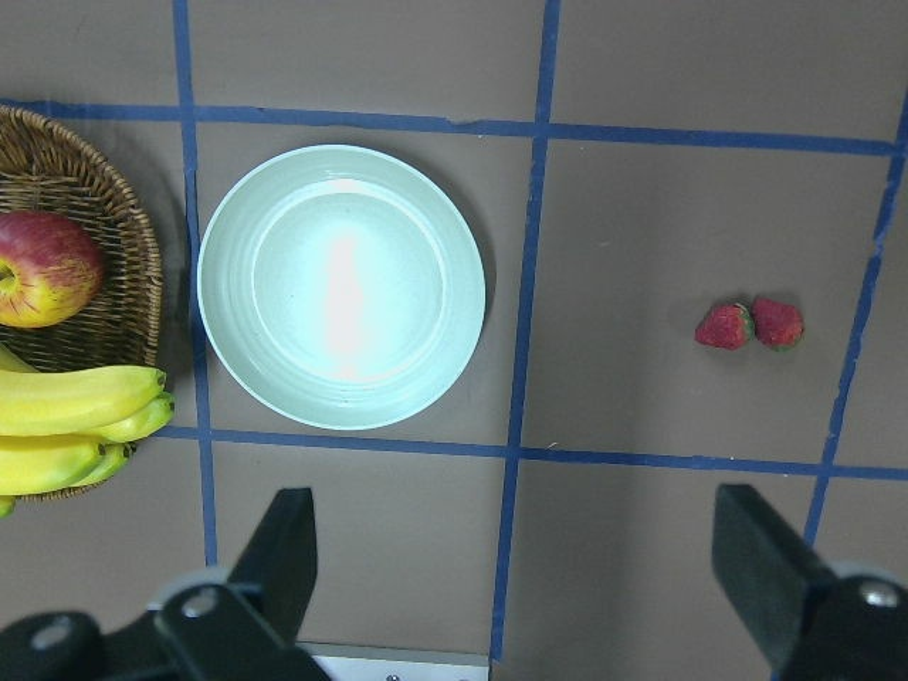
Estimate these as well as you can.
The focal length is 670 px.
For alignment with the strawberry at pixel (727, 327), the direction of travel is right.
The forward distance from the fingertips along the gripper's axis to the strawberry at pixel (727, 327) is 30.1 centimeters.
